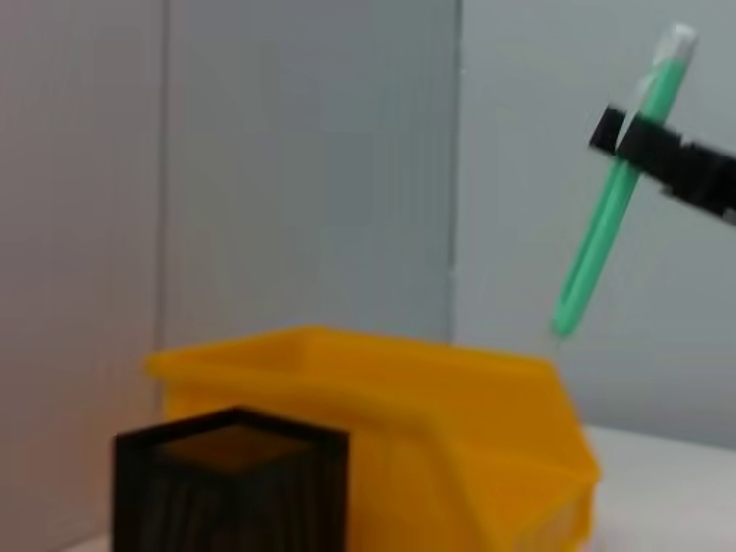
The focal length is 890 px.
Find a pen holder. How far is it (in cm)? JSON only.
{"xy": [235, 487], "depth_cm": 33.7}
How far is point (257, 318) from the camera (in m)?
0.666
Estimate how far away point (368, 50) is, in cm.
79.1
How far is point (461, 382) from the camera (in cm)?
54.3
